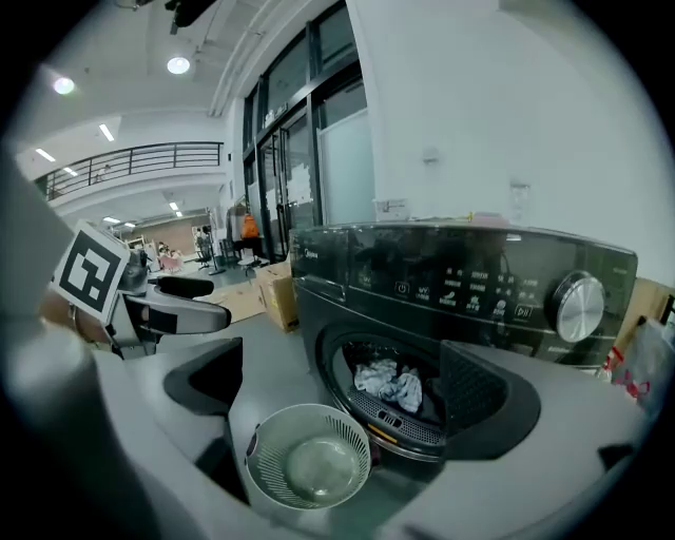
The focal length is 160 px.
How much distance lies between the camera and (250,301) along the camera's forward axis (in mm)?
1795

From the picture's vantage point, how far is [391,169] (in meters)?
0.874

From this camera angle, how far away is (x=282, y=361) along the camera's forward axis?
942 millimetres

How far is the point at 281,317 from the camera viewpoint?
3.878 feet

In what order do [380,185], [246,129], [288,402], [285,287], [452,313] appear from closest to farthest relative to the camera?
[452,313], [288,402], [380,185], [285,287], [246,129]

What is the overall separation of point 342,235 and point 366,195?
134.3 centimetres

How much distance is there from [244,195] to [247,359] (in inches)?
139.36

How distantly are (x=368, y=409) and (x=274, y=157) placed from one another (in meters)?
2.996

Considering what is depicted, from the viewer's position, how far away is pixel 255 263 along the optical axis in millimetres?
3030

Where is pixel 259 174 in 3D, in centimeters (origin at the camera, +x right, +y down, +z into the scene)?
(-147.6, -174.4, 259.8)

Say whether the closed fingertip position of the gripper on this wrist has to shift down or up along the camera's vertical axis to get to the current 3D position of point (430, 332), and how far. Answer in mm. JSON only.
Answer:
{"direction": "down", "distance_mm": 28}

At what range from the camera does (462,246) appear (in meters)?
0.130

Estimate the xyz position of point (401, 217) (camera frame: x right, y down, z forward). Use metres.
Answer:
(0.242, -0.183, 0.563)

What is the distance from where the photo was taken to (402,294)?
18.5 cm

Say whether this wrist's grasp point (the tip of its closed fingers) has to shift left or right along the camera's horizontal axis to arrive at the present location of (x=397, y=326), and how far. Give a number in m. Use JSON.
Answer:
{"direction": "right", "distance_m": 0.088}

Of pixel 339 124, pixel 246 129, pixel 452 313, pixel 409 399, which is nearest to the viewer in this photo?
pixel 452 313

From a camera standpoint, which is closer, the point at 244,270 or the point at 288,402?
the point at 288,402

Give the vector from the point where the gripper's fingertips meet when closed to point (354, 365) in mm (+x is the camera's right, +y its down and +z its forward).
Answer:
(67, 288, 382)

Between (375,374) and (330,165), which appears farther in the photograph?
(330,165)

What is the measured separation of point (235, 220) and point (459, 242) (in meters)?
3.582

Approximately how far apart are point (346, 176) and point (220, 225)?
4.093m

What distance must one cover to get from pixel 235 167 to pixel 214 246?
215.8 centimetres

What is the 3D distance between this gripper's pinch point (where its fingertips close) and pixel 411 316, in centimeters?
12.5

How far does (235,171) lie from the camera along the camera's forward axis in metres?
3.026

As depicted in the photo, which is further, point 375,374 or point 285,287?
point 285,287

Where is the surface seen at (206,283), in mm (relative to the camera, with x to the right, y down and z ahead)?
(-217, 29, 217)

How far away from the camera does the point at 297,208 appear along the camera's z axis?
214.2 centimetres
